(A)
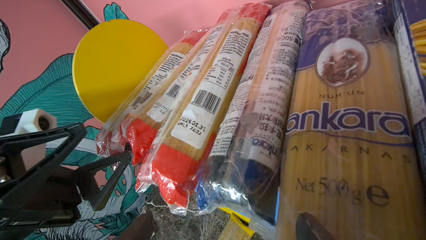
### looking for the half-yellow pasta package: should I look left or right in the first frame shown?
right

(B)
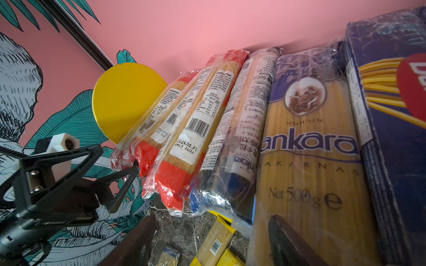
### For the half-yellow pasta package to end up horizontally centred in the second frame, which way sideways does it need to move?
left

